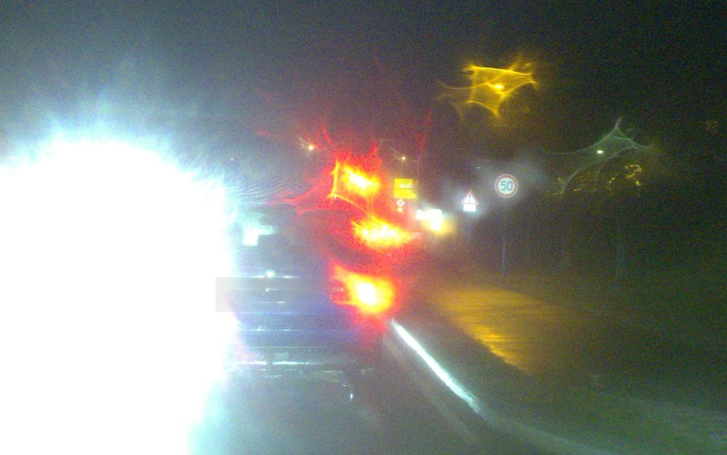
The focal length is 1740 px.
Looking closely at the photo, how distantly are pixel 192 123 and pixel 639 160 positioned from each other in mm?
30701

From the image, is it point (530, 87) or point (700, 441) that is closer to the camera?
point (700, 441)

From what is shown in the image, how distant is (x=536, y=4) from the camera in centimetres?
4474

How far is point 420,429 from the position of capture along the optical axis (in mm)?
13109

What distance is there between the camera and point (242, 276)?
42.4 ft

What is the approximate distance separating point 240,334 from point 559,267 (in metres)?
32.5

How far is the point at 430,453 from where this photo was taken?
11.9 m

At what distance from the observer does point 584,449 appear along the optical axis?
450 inches

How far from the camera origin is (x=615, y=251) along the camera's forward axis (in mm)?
44714

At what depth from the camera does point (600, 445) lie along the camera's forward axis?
11.8m

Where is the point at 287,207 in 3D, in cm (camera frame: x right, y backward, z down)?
(-58, -1320, -15)

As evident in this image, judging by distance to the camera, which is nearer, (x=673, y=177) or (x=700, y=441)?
(x=700, y=441)

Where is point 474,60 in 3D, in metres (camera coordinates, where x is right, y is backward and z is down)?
(2.85, -44.98, -4.26)

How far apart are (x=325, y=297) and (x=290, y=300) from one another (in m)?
0.26

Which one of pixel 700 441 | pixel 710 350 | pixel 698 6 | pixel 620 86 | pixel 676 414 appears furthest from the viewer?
pixel 620 86

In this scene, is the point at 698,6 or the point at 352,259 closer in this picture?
the point at 352,259

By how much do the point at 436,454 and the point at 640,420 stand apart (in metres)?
1.75

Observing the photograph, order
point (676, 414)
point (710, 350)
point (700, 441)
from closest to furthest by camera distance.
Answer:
point (700, 441), point (676, 414), point (710, 350)

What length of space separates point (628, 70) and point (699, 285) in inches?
308

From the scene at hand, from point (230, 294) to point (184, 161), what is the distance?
1.03 meters

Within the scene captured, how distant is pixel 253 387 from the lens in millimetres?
12967

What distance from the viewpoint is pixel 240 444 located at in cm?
1275

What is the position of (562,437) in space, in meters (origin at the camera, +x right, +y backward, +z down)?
(1.35, -11.87, 1.41)
